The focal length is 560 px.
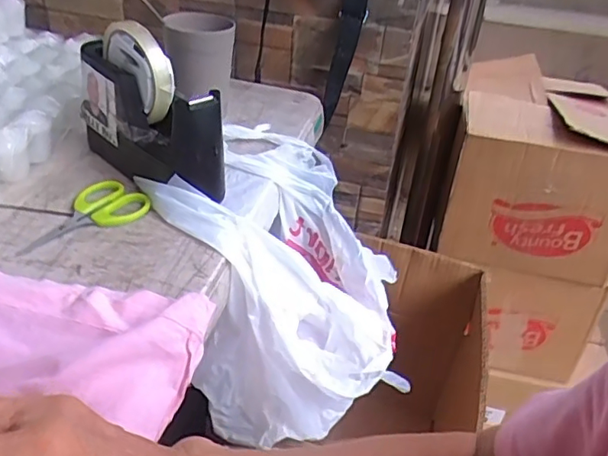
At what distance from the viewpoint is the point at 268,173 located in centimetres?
57.1

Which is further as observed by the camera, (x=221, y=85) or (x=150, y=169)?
(x=221, y=85)

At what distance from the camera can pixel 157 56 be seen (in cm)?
48.6

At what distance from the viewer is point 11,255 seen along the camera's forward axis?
435 mm

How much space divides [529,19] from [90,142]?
3.684ft

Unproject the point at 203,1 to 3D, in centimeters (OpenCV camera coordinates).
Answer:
(-15.4, -34.8, 85.8)

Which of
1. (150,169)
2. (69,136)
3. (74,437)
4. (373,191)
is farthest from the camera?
(373,191)

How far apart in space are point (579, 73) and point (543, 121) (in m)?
0.638

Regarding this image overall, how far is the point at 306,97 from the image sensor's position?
766 millimetres

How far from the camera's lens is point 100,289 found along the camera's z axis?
1.309 ft

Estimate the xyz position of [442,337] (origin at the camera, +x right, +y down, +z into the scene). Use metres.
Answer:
(0.210, 0.167, 0.851)

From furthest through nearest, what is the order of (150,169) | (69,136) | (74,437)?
(69,136) → (150,169) → (74,437)

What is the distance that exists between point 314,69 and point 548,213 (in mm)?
403

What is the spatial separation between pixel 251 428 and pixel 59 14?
80.1 centimetres

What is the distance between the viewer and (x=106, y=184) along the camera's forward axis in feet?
1.708

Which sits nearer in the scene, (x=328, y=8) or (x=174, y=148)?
(x=174, y=148)

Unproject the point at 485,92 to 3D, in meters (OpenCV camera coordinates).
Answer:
(0.275, -0.205, 0.852)

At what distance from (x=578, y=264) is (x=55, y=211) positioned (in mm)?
718

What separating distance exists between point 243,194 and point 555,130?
487mm

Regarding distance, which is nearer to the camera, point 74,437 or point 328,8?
point 74,437

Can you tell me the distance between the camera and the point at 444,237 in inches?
34.78

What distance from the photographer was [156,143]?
1.696ft

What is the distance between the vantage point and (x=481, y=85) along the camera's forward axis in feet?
2.914
